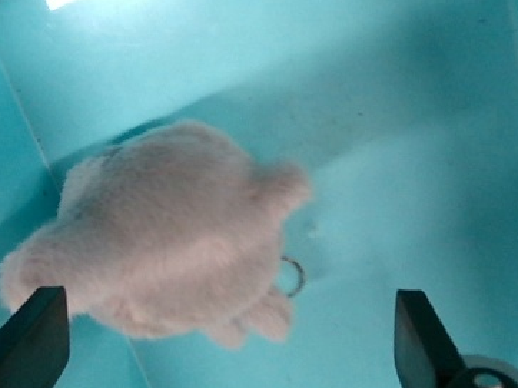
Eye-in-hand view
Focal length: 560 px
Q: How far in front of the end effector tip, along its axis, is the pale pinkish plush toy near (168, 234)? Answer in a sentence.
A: The forward offset of the pale pinkish plush toy near (168, 234) from the gripper's fingertips along the gripper's pointing direction is 1.9 cm.
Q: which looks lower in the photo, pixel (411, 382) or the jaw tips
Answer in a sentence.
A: Pixel (411, 382) is lower in the photo.
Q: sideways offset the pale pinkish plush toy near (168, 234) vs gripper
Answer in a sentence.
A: The side offset from the fingertips to the pale pinkish plush toy near (168, 234) works out to 2.2 cm left.
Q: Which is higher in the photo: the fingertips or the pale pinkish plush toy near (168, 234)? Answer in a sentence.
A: In the photo, the pale pinkish plush toy near (168, 234) appears higher than the fingertips.
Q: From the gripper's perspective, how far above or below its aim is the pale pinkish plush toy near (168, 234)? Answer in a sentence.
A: In gripper coordinates, the vertical delta from the gripper's pointing axis to the pale pinkish plush toy near (168, 234) is 2.1 cm up.
